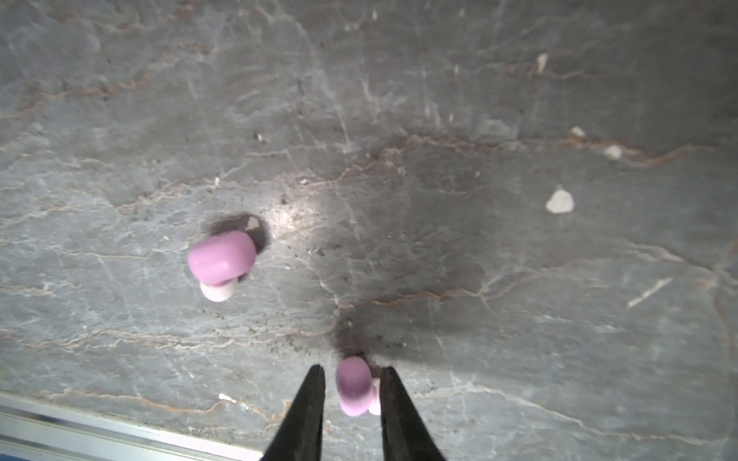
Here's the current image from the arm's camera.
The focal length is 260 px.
Input: Looking at this photo, what's the depth of point [112, 248]? (in m) Round it. Format: JSON
Output: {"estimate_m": 0.10}
Input: Which of point [493, 90] and point [283, 296] is at the front, depth-wise? Format: JSON
Output: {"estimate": "point [493, 90]"}
Input: What depth does the camera see point [625, 95] at? (in m) Round it. Format: JSON
Output: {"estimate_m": 0.07}
Input: camera to point [309, 77] distance pls
(in m) Round it. Format: JSON
Output: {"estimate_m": 0.07}
Input: How far away does point [256, 209] sit from the point where this was shot? (in m) Round it. Format: JSON
Output: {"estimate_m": 0.09}
Input: the depth at point [225, 404]? (in m) Round it. Format: JSON
Output: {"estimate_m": 0.13}
